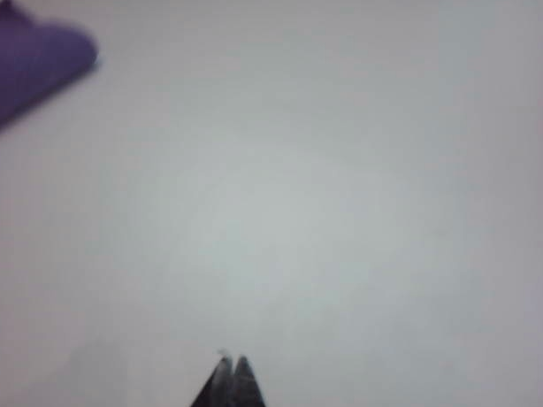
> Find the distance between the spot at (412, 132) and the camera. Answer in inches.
10.3 in
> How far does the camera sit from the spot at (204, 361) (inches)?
6.7 in
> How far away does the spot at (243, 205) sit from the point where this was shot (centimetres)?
22.2 cm
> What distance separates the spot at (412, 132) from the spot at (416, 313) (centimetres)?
12.6 cm
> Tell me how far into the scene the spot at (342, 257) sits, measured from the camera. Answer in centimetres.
20.3 cm
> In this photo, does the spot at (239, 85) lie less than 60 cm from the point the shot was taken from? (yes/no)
yes
